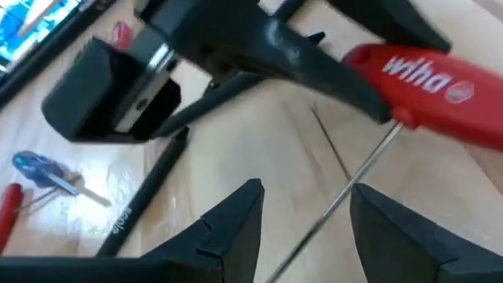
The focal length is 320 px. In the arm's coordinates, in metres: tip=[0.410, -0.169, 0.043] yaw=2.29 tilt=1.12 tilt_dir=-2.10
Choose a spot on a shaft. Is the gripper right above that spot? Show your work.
Shaft: at (334, 208)
Going straight down, the gripper lands at: (348, 231)
Error right in the image ≈ -0.004 m
Error up in the image ≈ 0.012 m
Image right, in the arm's axes = (cos(yaw), sin(yaw)) = (cos(2.29), sin(2.29)) = (-0.659, 0.752)
Image up, in the arm's axes = (-sin(yaw), cos(yaw)) = (-0.752, -0.659)
Move = error right × image right + error up × image up = -0.004 × (-0.659, 0.752) + 0.012 × (-0.752, -0.659) = (-0.006, -0.011) m
New position = tip + move = (0.410, -0.169) + (-0.006, -0.011) = (0.404, -0.180) m
Length of the move = √((-0.006)² + (-0.011)²) = 0.013 m
Lined up (within 0.02 m)? 0.013 < 0.02, so yes
